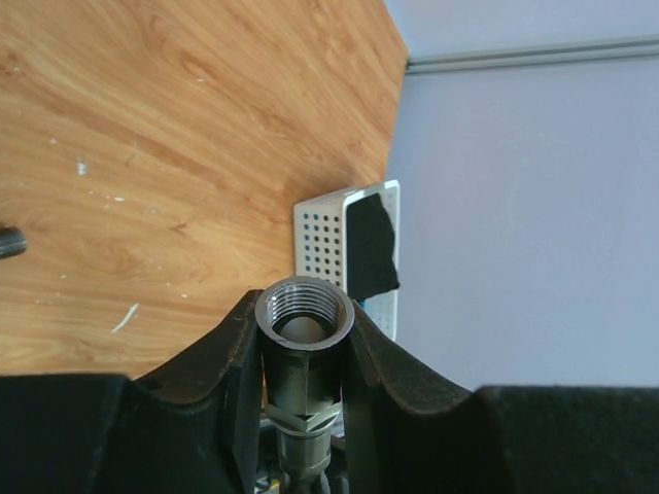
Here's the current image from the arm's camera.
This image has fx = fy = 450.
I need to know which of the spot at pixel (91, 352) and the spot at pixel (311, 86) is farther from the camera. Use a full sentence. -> Given the spot at pixel (91, 352) and the spot at pixel (311, 86), the farther one from the lens is the spot at pixel (311, 86).
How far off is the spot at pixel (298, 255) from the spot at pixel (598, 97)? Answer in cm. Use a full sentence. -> The actual distance between the spot at pixel (598, 97) and the spot at pixel (298, 255) is close to 64.6cm.
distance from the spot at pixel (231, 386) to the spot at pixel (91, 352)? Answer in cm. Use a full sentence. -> A straight line from the spot at pixel (231, 386) to the spot at pixel (91, 352) would be 34.5cm long.
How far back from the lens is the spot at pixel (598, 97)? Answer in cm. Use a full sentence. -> The estimated depth of the spot at pixel (598, 97) from the camera is 83.9cm.
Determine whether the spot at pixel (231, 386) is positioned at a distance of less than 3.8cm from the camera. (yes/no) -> No.
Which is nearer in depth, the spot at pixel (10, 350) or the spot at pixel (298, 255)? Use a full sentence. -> Between the spot at pixel (10, 350) and the spot at pixel (298, 255), the lens is nearest to the spot at pixel (10, 350).
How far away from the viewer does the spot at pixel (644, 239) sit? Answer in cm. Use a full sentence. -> The distance between the lens and the spot at pixel (644, 239) is 76.7cm.
